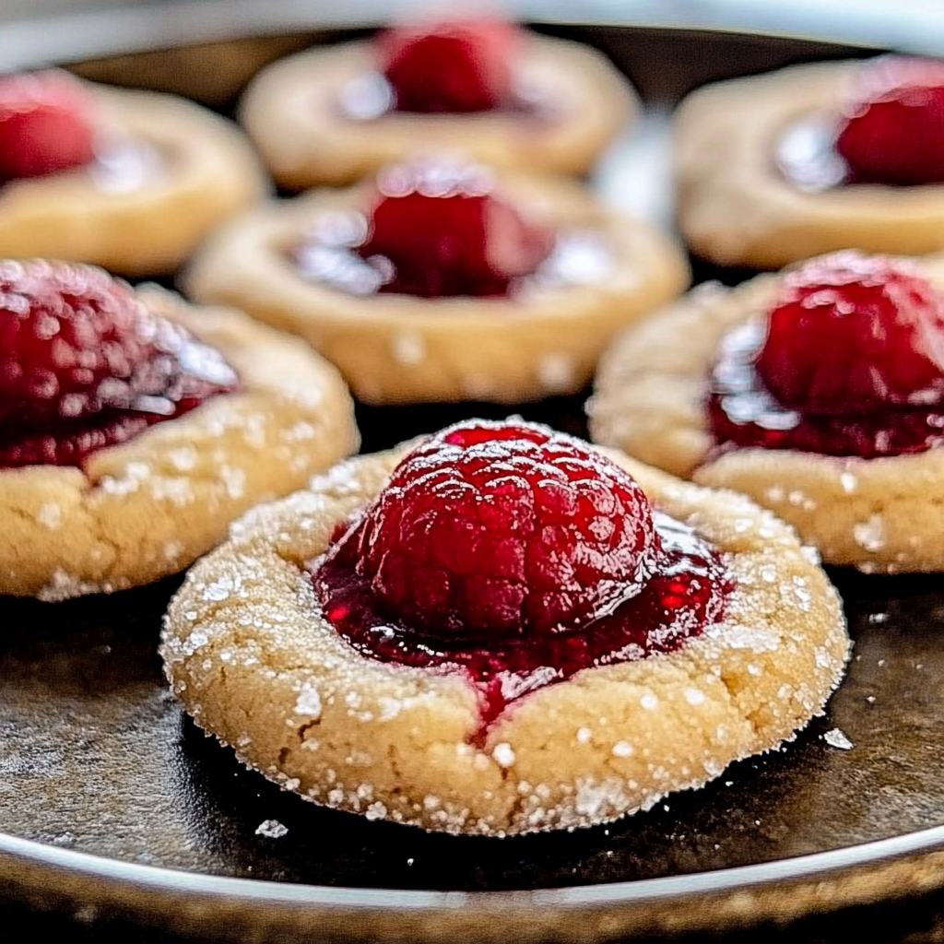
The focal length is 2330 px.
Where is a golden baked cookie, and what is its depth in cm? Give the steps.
Location: (525, 704)
Opposite edges: (162, 647), (842, 633)
Span in pixels = √((842 − 162)² + (647 − 633)²) = 680 px
Actual span ≈ 4.8 cm
Depth = focal length × actual span / span in pixels = 2330 × 4.8 / 680 = 16.4 cm
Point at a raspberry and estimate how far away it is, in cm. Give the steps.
Location: (505, 534)
Opposite edges: (338, 545), (653, 525)
Span in pixels = √((653 − 338)² + (545 − 525)²) = 316 px
Actual span ≈ 2.2 cm
Depth = focal length × actual span / span in pixels = 2330 × 2.2 / 316 = 16.2 cm
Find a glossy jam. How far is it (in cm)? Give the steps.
Location: (547, 654)
Opposite edges: (348, 642), (722, 607)
Span in pixels = √((722 − 348)² + (642 − 607)²) = 376 px
Actual span ≈ 2.7 cm
Depth = focal length × actual span / span in pixels = 2330 × 2.7 / 376 = 16.7 cm
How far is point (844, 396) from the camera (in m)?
0.194
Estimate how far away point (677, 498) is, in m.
0.183
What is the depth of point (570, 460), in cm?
17.0
